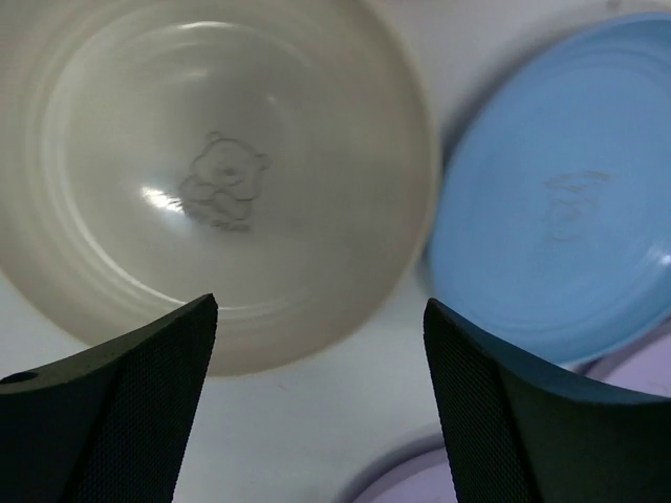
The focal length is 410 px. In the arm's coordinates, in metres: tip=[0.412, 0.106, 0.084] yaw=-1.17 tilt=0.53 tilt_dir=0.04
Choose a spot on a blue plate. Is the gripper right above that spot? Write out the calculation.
Blue plate: pixel (550, 245)
Going straight down, the gripper lands at: (296, 237)
Gap right in the picture ≈ 0.152 m
Gap up in the picture ≈ -0.015 m
Picture right, in the arm's axes = (cos(yaw), sin(yaw)) = (cos(-1.17), sin(-1.17)) = (0.390, -0.921)
Picture up, in the arm's axes = (-sin(yaw), cos(yaw)) = (0.921, 0.390)
Move = gap right · picture right + gap up · picture up = 0.152 · (0.390, -0.921) + (-0.015) · (0.921, 0.390) = (0.045, -0.146) m
Goal = tip + move = (0.412, 0.106) + (0.045, -0.146) = (0.457, -0.040) m
Distance to move = √(0.045² + (-0.146)²) = 0.153 m
Lined up (within 0.02 m)? 0.153 ≥ 0.02, so no
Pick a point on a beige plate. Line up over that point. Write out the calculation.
Beige plate: pixel (236, 149)
Going straight down, the gripper lands at: (296, 237)
Gap right in the picture ≈ -0.027 m
Gap up in the picture ≈ 0.046 m
Picture right, in the arm's axes = (cos(yaw), sin(yaw)) = (cos(-1.17), sin(-1.17)) = (0.390, -0.921)
Picture up, in the arm's axes = (-sin(yaw), cos(yaw)) = (0.921, 0.390)
Move = gap right · picture right + gap up · picture up = -0.027 · (0.390, -0.921) + 0.046 · (0.921, 0.390) = (0.032, 0.043) m
Goal = tip + move = (0.412, 0.106) + (0.032, 0.043) = (0.444, 0.149) m
Distance to move = √(0.032² + 0.043²) = 0.054 m
Lined up before moving (within 0.02 m)? 0.054 ≥ 0.02, so no
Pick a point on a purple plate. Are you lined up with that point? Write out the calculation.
Purple plate: pixel (423, 481)
Going straight down, the gripper lands at: (296, 237)
Gap right in the picture ≈ 0.094 m
Gap up in the picture ≈ -0.214 m
Picture right, in the arm's axes = (cos(yaw), sin(yaw)) = (cos(-1.17), sin(-1.17)) = (0.390, -0.921)
Picture up, in the arm's axes = (-sin(yaw), cos(yaw)) = (0.921, 0.390)
Move = gap right · picture right + gap up · picture up = 0.094 · (0.390, -0.921) + (-0.214) · (0.921, 0.390) = (-0.160, -0.170) m
Goal = tip + move = (0.412, 0.106) + (-0.160, -0.170) = (0.252, -0.064) m
Distance to move = √((-0.160)² + (-0.170)²) = 0.233 m
Lined up (within 0.02 m)? 0.233 ≥ 0.02, so no
